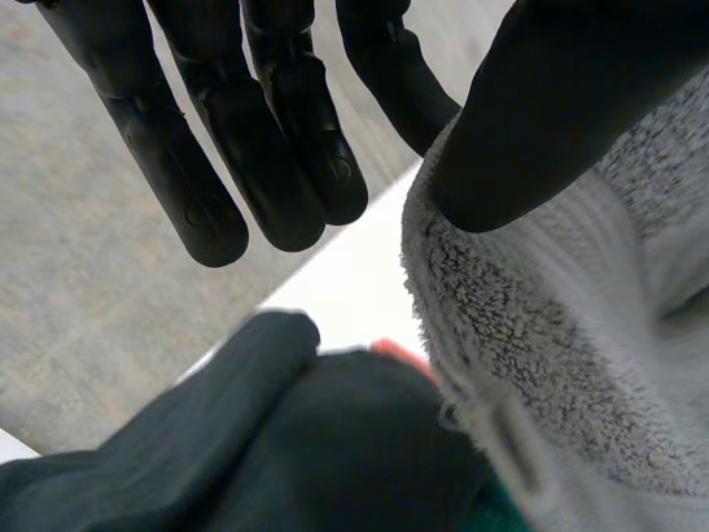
1. what depth is the spot at pixel (x=139, y=378) at
Measure in centimeters. Answer in JSON.
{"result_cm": 64.3}
2. Work out how far the spot at pixel (x=249, y=271) is from the camera's viewpoint. Measure in centimeters. Answer in JSON.
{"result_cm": 67.0}
3. Of the spot at pixel (x=43, y=280) and the spot at pixel (x=270, y=291), which has the smaller depth? Answer in JSON.
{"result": "spot at pixel (x=43, y=280)"}
4. How far off is the spot at pixel (x=249, y=271) from the spot at pixel (x=51, y=61) (centimeters)? Answer in JSON.
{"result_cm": 32.2}
5. Say the depth of the spot at pixel (x=130, y=413). Measure in centimeters. Answer in JSON.
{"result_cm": 64.9}
6. Work out how far the spot at pixel (x=56, y=317) is from the camera's viewpoint. Measure in centimeters. Answer in JSON.
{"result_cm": 58.7}
